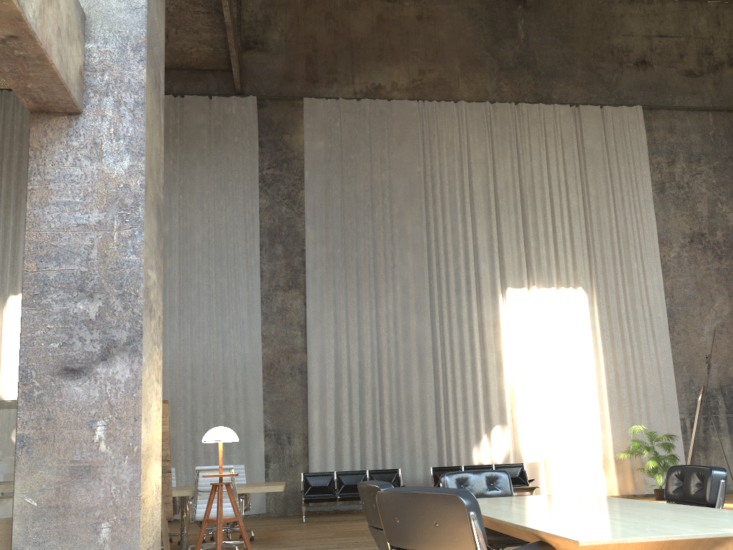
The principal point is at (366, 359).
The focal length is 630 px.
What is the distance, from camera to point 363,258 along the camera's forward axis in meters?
12.9

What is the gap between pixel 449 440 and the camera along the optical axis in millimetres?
12550

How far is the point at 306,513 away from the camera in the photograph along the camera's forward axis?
40.0 ft

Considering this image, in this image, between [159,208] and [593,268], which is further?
[593,268]

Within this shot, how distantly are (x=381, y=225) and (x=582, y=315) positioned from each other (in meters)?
4.64

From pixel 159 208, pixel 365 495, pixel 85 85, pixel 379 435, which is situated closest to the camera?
pixel 365 495

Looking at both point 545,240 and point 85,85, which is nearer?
point 85,85

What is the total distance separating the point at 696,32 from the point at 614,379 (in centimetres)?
881

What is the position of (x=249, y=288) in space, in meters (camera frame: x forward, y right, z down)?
(12.63, -2.35, -1.43)

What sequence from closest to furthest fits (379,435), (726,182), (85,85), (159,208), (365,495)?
(365,495), (85,85), (159,208), (379,435), (726,182)

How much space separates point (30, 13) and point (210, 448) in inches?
373

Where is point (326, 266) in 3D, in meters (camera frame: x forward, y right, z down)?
(12.85, -0.81, -1.91)

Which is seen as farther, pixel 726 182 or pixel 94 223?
pixel 726 182

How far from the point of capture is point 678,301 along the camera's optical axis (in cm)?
1381

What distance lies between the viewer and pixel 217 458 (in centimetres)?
1199

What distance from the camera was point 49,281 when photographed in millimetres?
3898

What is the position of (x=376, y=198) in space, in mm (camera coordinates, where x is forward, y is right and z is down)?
(13174, 217, -3378)

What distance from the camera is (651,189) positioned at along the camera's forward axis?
14.0 m

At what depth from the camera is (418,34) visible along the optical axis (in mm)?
14141

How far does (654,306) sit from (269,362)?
326 inches

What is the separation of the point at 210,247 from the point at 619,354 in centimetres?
877

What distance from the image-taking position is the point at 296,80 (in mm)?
13624

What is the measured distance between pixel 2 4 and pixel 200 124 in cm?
1054
